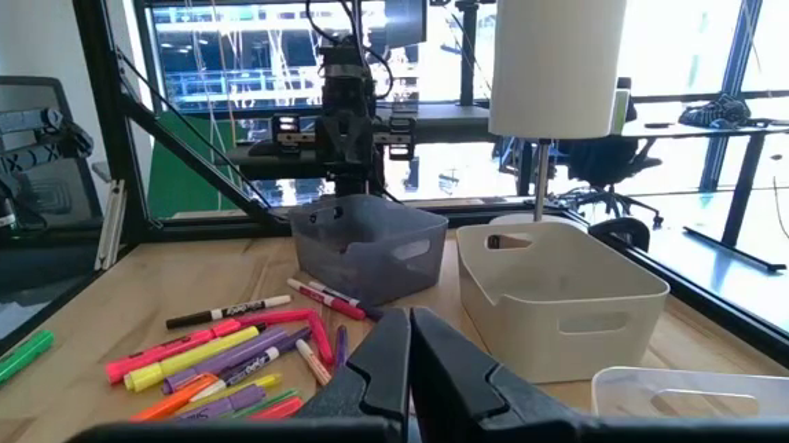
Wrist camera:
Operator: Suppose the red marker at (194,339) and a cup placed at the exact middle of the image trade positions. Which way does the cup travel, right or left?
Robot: Left.
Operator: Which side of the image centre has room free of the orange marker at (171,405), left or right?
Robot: Right.
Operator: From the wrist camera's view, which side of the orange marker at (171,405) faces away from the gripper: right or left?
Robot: Left.
